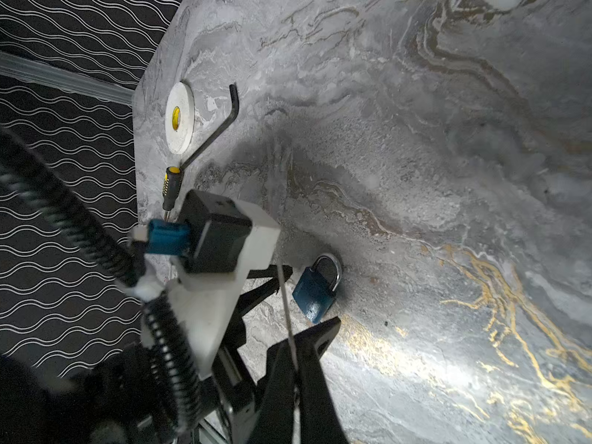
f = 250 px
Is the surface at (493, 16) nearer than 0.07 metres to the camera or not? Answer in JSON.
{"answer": false}

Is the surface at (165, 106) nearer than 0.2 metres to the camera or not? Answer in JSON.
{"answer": false}

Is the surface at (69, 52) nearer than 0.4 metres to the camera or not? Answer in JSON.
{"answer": false}

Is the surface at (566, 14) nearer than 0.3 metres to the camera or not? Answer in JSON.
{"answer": true}

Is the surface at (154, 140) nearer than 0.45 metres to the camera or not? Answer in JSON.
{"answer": false}

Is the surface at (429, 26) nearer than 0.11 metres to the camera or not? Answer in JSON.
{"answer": false}

